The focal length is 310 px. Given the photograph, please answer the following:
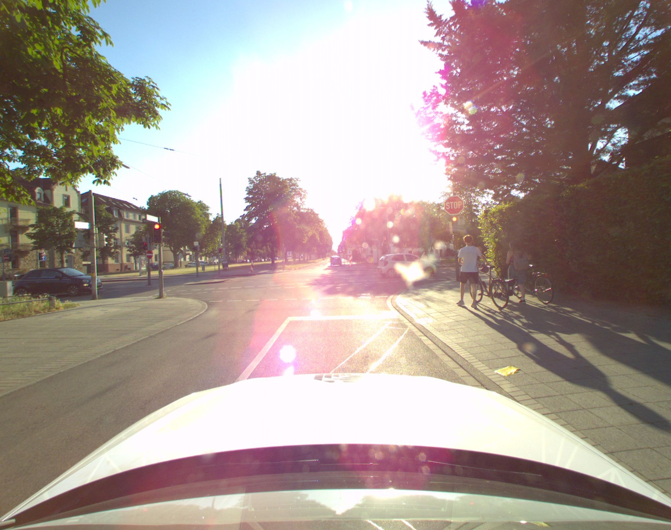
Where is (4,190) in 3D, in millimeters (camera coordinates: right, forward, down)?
(-9517, 8870, -2111)

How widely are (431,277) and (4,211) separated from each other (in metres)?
18.0

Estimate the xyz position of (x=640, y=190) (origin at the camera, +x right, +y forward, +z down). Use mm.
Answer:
(5831, 5910, -1404)

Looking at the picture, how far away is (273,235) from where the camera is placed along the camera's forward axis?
41664 millimetres

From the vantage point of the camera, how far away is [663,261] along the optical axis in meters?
5.74

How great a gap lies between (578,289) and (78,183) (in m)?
15.4

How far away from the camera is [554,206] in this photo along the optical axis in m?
8.19

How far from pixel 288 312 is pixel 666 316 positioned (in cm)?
795

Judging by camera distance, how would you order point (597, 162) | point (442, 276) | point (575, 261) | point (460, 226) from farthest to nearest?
point (460, 226), point (442, 276), point (597, 162), point (575, 261)

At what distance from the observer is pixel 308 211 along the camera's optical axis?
51.4 metres

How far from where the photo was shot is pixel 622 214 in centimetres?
640

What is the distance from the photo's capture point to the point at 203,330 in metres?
6.73

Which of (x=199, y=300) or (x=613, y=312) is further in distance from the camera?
(x=199, y=300)

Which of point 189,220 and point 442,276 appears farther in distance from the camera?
point 189,220

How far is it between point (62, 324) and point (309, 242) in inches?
2620

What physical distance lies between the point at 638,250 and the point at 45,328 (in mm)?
12697

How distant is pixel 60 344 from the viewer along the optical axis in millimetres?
5634

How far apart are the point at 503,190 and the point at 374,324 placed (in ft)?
33.7

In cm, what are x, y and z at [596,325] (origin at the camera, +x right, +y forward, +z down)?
(453, 545, 104)

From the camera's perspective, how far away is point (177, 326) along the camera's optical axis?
7.03m

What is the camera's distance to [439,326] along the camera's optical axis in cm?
645

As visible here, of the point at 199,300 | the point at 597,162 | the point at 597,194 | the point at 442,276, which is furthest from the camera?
the point at 442,276

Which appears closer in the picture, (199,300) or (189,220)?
(199,300)
